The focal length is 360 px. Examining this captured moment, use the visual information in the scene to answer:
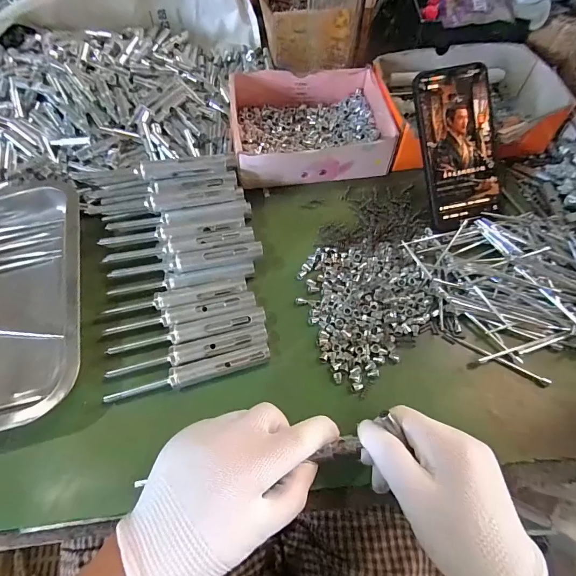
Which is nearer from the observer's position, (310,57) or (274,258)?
(274,258)

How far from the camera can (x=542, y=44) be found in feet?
1.520

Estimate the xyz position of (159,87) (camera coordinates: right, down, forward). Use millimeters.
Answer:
(-161, -251, 448)

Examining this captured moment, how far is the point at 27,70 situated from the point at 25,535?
491mm

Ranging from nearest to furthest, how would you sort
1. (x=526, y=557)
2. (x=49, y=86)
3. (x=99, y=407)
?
(x=526, y=557) → (x=99, y=407) → (x=49, y=86)

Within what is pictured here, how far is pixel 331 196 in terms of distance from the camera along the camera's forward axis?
411mm

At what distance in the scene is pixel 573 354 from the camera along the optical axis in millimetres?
325

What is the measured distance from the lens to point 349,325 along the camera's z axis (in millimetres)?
335

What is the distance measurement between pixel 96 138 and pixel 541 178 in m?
0.525

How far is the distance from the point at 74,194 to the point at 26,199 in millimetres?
58

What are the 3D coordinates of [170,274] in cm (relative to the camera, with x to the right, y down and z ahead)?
(-11.6, -1.3, 35.5)

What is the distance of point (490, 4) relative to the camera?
414 millimetres

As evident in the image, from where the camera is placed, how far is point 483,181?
37.7 centimetres

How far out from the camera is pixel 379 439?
0.242m

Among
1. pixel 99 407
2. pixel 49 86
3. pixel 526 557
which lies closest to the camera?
pixel 526 557

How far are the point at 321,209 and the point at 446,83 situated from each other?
17.6 centimetres

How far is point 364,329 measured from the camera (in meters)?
0.333

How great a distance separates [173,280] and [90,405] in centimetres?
13.1

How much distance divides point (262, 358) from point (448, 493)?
6.67 inches

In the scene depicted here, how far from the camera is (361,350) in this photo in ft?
1.064

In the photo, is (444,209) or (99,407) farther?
(444,209)

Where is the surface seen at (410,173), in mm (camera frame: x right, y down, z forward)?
(145, -136, 424)
